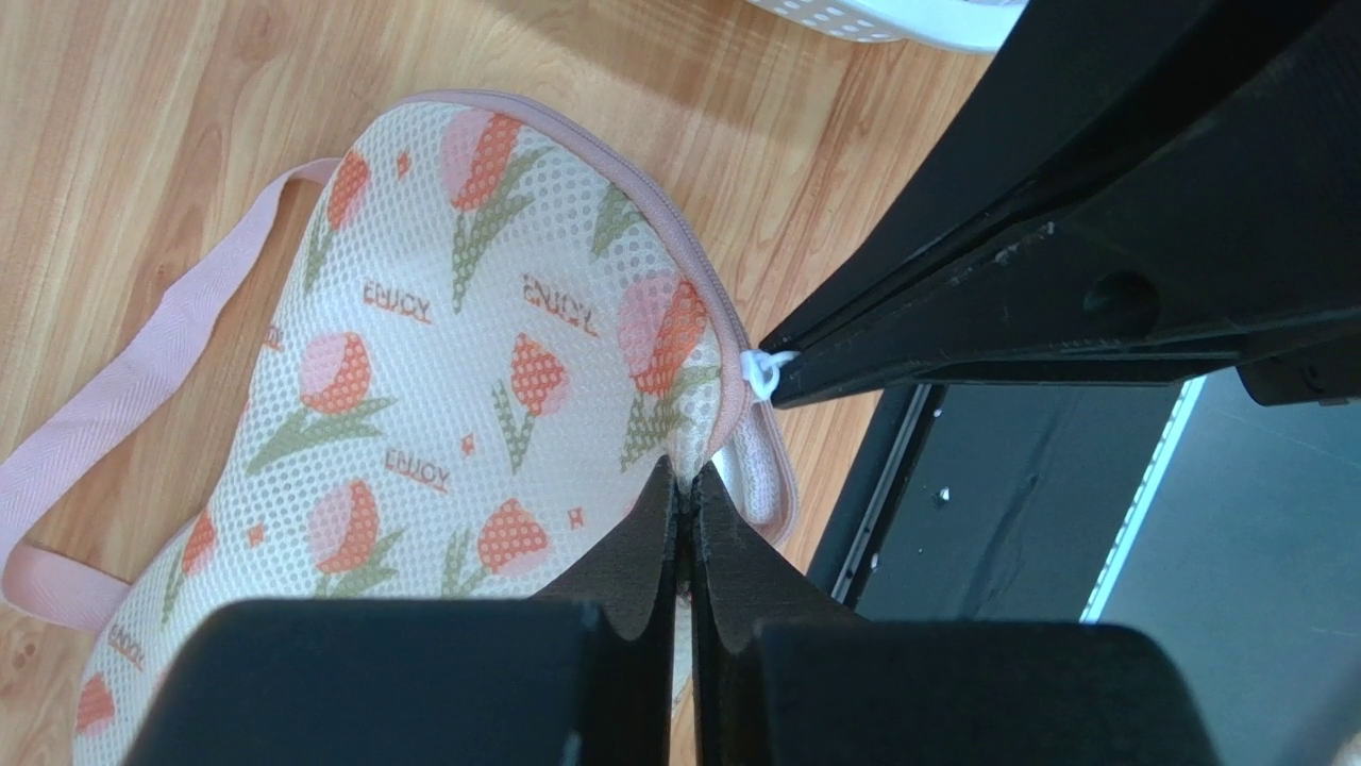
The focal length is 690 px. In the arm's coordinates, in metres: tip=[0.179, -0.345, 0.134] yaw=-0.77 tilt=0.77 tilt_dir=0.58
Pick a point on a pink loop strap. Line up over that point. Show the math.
Pink loop strap: pixel (54, 588)
Where the gripper would land: (625, 397)
Offset right in the image ≈ -0.200 m
Offset up in the image ≈ -0.063 m
Image right, in the arm's axes = (cos(yaw), sin(yaw)) = (cos(-0.77), sin(-0.77)) = (0.718, -0.696)
Image up, in the arm's axes = (-sin(yaw), cos(yaw)) = (0.696, 0.718)
Move = offset right × image right + offset up × image up = -0.200 × (0.718, -0.696) + (-0.063) × (0.696, 0.718) = (-0.187, 0.094) m
Target = tip + move = (0.179, -0.345) + (-0.187, 0.094) = (-0.008, -0.251) m
Distance to move = √((-0.187)² + 0.094²) = 0.209 m
Lined up to begin with (within 0.02 m)? 0.209 ≥ 0.02, so no
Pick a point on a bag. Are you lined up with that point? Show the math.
Bag: pixel (507, 342)
Where the gripper would land: (625, 397)
Offset right in the image ≈ -0.038 m
Offset up in the image ≈ 0.027 m
Image right, in the arm's axes = (cos(yaw), sin(yaw)) = (cos(-0.77), sin(-0.77)) = (0.718, -0.696)
Image up, in the arm's axes = (-sin(yaw), cos(yaw)) = (0.696, 0.718)
Move = offset right × image right + offset up × image up = -0.038 × (0.718, -0.696) + 0.027 × (0.696, 0.718) = (-0.008, 0.046) m
Target = tip + move = (0.179, -0.345) + (-0.008, 0.046) = (0.171, -0.299) m
Distance to move = √((-0.008)² + 0.046²) = 0.047 m
Lined up (within 0.02 m)? 0.047 ≥ 0.02, so no
